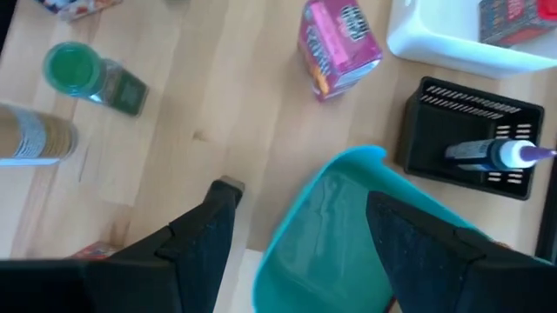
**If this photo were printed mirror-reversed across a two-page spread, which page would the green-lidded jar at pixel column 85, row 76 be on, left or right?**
right

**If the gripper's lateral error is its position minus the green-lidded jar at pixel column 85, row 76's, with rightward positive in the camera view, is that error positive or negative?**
positive

